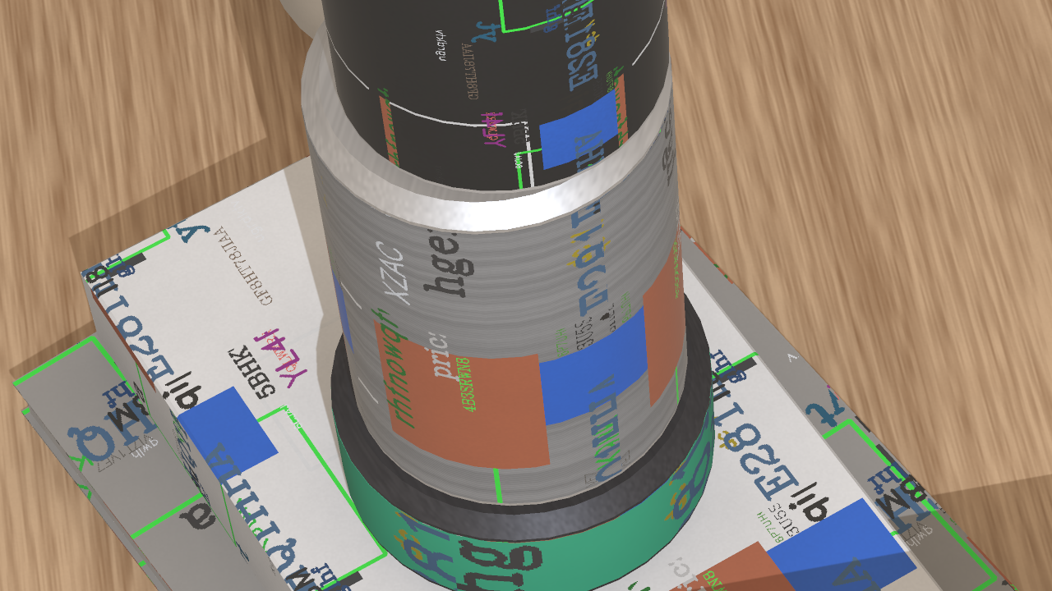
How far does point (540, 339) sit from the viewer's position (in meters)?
0.780

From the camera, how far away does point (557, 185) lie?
2.454ft

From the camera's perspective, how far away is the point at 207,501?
916mm

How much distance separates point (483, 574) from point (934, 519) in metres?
0.118

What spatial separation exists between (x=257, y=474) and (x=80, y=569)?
0.065 metres

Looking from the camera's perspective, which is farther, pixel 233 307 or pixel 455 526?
pixel 233 307

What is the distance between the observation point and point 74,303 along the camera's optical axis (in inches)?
38.21

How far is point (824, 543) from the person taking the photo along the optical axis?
2.843 feet

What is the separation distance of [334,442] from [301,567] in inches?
1.33

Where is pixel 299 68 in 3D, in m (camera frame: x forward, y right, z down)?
(1.008, -0.059, -0.059)

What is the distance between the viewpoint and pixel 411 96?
0.723 metres

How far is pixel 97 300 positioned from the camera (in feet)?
3.020

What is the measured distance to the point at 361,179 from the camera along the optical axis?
75.4 centimetres

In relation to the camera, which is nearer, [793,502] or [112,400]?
[793,502]

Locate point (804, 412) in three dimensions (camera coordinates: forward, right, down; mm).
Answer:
(922, 66, 28)

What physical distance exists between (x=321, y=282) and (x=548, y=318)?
0.494 ft

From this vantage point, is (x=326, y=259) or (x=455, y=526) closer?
(x=455, y=526)
